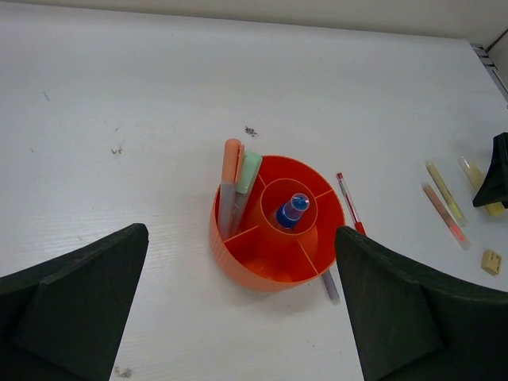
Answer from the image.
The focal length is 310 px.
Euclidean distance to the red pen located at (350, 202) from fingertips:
36 cm.
